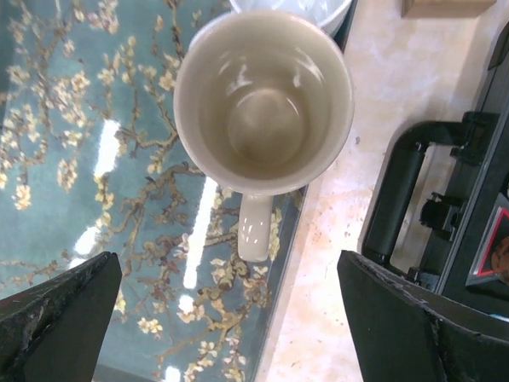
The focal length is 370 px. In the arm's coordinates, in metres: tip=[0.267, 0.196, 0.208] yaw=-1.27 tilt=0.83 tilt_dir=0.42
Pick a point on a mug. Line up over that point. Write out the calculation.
Mug: pixel (263, 98)
Spot straight below the gripper: (244, 237)
Gap right in the image ≈ 0.004 m
Gap up in the image ≈ 0.105 m
Image right, in the arm's axes = (cos(yaw), sin(yaw)) = (cos(-1.27), sin(-1.27)) = (0.296, -0.955)
Image up, in the arm's axes = (-sin(yaw), cos(yaw)) = (0.955, 0.296)
Move = gap right × image right + gap up × image up = 0.004 × (0.296, -0.955) + 0.105 × (0.955, 0.296) = (0.101, 0.027) m
Goal = tip + move = (0.267, 0.196) + (0.101, 0.027) = (0.368, 0.223) m
Length of the move = √(0.101² + 0.027²) = 0.105 m
Already lined up (within 0.02 m)? 0.105 ≥ 0.02, so no
